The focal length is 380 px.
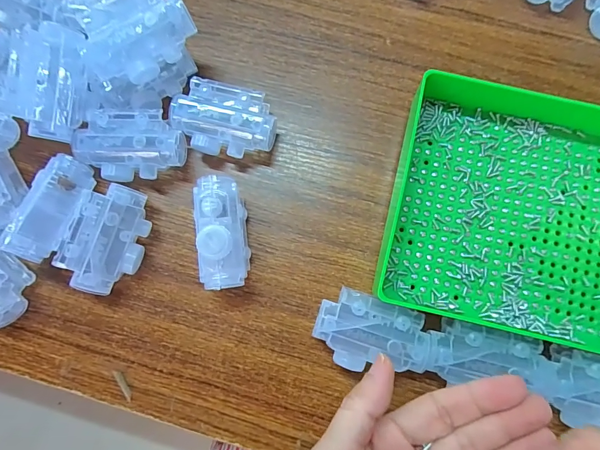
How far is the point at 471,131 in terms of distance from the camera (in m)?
0.257

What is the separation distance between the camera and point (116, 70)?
23.4 cm

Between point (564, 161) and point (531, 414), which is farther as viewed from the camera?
point (564, 161)

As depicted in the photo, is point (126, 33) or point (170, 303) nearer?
point (126, 33)

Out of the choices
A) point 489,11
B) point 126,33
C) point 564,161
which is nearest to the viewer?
point 126,33

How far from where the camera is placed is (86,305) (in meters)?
0.254

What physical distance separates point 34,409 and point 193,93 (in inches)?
40.01

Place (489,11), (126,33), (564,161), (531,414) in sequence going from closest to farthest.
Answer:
1. (531,414)
2. (126,33)
3. (564,161)
4. (489,11)

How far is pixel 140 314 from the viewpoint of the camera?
0.832 feet

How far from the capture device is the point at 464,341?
22.4 cm

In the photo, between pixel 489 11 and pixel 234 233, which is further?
pixel 489 11

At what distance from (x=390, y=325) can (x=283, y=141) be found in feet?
0.478

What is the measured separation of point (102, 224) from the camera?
0.236 metres

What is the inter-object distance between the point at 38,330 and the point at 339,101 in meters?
0.261

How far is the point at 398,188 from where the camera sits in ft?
0.806

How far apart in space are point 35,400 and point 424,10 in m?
1.092

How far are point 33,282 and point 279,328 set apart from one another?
170 mm

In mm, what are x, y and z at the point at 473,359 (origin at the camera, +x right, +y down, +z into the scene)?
(102, 79, 220)

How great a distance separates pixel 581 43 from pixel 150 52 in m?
0.307

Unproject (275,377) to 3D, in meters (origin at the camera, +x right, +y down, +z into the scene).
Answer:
(-0.016, 0.100, 0.247)

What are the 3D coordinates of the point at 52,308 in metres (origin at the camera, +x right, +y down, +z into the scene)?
(-0.169, 0.057, 0.256)

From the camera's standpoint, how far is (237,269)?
0.752 feet

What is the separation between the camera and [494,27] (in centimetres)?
28.3
